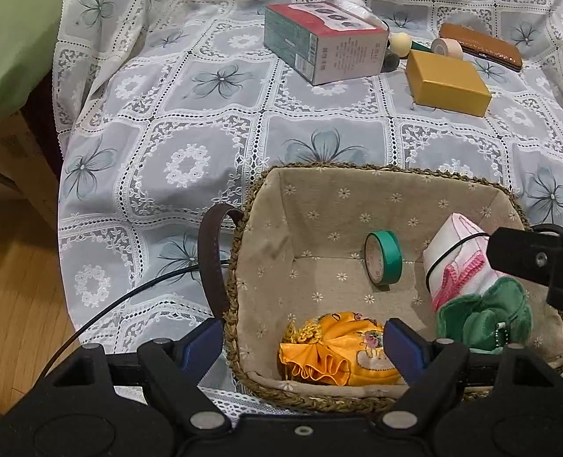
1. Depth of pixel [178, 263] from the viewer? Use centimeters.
About 30.1 centimeters.
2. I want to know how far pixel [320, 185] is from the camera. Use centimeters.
About 26.9 centimeters.
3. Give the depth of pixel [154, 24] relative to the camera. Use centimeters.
About 47.5 centimeters from the camera.
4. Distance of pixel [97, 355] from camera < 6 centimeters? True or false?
false
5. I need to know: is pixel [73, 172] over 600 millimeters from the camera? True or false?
false
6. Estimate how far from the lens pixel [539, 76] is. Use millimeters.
Roughly 378 millimeters from the viewpoint.
